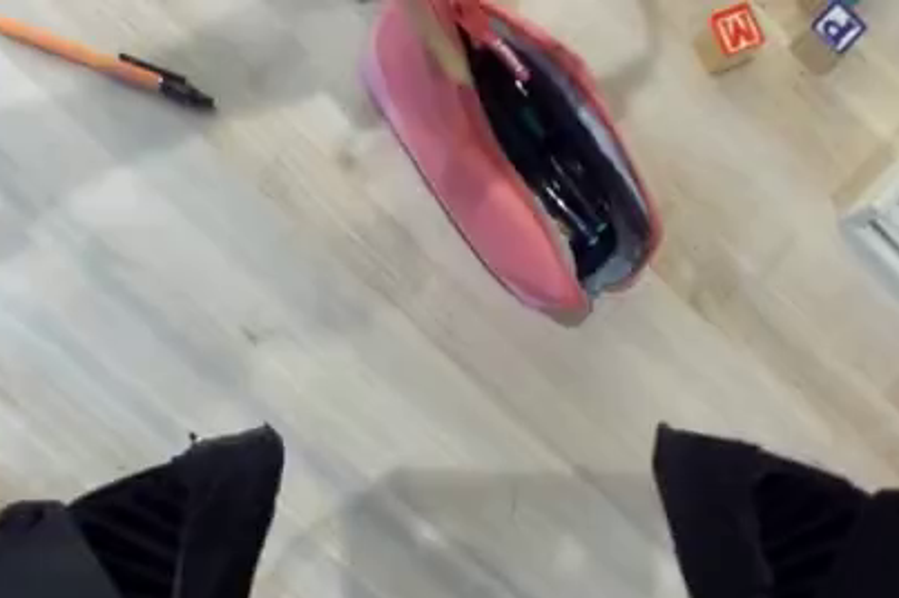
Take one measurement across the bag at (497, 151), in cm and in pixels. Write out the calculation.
Actual size ~ 12.0 cm
Endpoints: (432, 195), (594, 88)
Size in the image = sqrt((594 - 432)**2 + (195 - 88)**2) = 194 px
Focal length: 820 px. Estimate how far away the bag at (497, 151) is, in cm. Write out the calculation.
Distance from the camera = focal length * actual size / size in the image = 820 * 12.0 / 194 = 50.7 cm
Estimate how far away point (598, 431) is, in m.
0.544
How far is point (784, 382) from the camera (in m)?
0.557
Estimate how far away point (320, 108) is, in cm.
53.5
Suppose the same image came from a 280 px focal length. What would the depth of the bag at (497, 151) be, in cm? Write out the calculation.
Distance from the camera = focal length * actual size / size in the image = 280 * 12.0 / 194 = 17.3 cm
